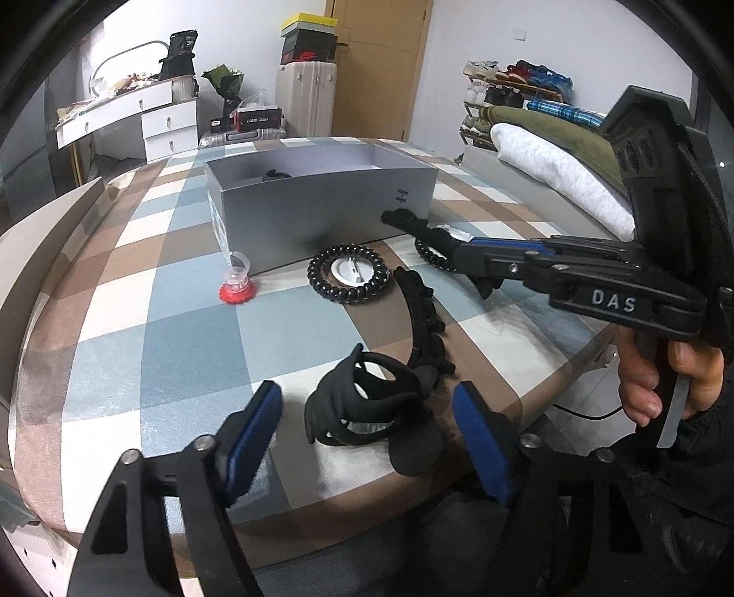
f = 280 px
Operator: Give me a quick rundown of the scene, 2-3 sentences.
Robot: A table with a blue, brown and white checked cover holds an open grey box, black coiled rings, a black claw-shaped item and a small clear container with a red base. On the right, a hand holds a black gripper marked DAS. Behind the table are a white desk with drawers, a suitcase, a wooden door and a rack of shoes.
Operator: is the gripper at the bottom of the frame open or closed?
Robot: It's open, with a clear gap between its two fingers.
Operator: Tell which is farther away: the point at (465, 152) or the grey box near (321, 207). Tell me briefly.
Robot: That's the point at (465, 152).
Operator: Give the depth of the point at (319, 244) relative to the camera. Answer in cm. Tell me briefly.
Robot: Approximately 20 cm.
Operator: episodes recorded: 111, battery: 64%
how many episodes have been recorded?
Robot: 111 episodes have been recorded.
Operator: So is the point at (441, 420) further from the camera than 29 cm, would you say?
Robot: no
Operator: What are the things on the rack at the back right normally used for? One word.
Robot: Walking
